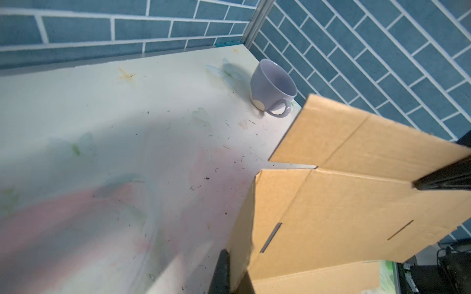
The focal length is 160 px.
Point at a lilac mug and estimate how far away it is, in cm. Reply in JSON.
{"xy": [268, 96], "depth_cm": 38.8}
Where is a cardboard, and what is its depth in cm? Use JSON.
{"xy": [352, 212], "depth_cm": 15.0}
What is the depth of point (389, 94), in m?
0.497
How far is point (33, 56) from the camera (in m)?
0.235
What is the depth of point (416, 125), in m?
0.495
